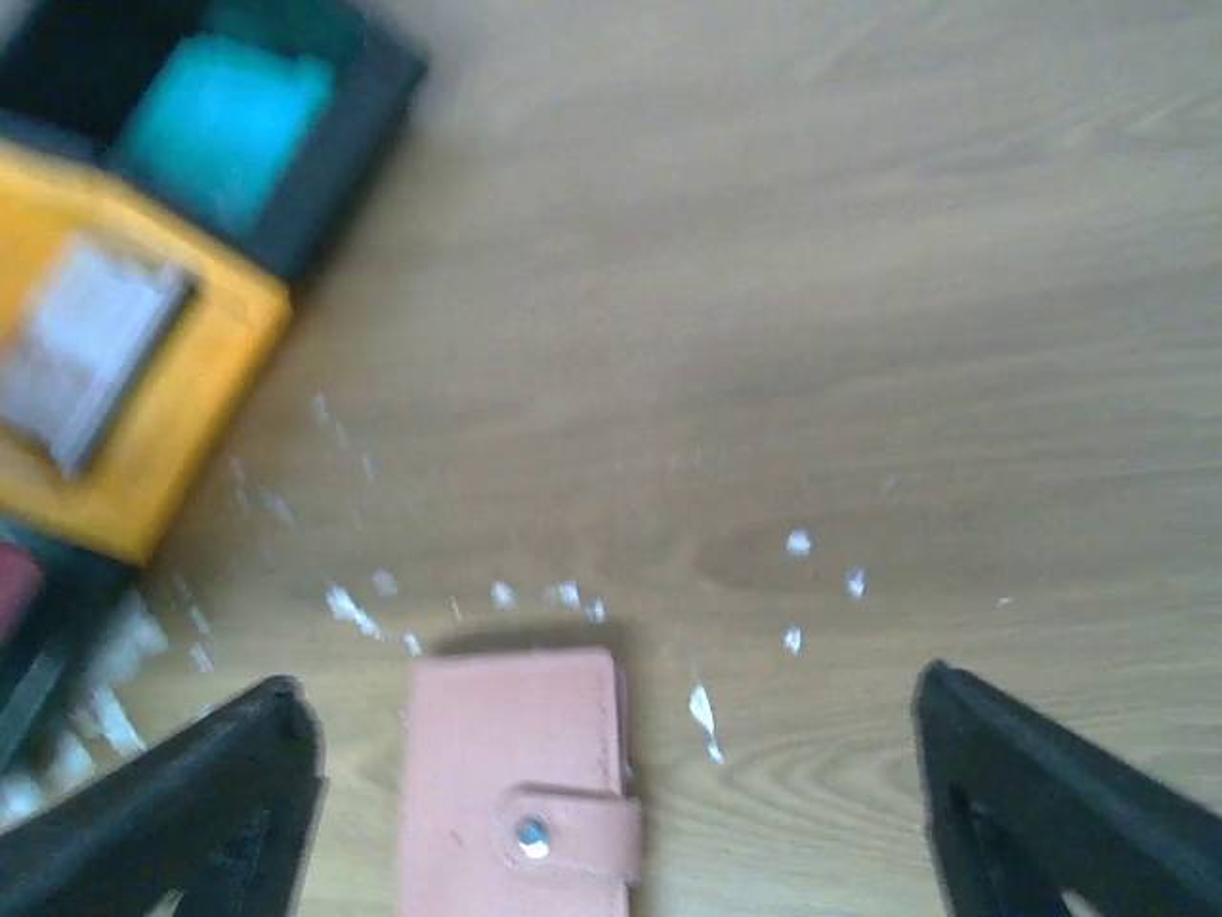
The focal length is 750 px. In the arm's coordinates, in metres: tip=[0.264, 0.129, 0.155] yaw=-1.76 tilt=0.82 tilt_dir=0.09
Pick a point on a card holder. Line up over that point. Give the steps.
Card holder: at (520, 826)
Where the gripper would land: (755, 714)
Gap right in the image ≈ -0.068 m
Gap up in the image ≈ -0.031 m
Image right, in the arm's axes = (cos(yaw), sin(yaw)) = (cos(-1.76), sin(-1.76)) = (-0.188, -0.982)
Image up, in the arm's axes = (-sin(yaw), cos(yaw)) = (0.982, -0.188)
Move = gap right × image right + gap up × image up = -0.068 × (-0.188, -0.982) + (-0.031) × (0.982, -0.188) = (-0.018, 0.073) m
Goal = tip + move = (0.264, 0.129) + (-0.018, 0.073) = (0.246, 0.202) m
Distance to move = √((-0.018)² + 0.073²) = 0.075 m
Lined up before moving (within 0.02 m)? 0.075 ≥ 0.02, so no
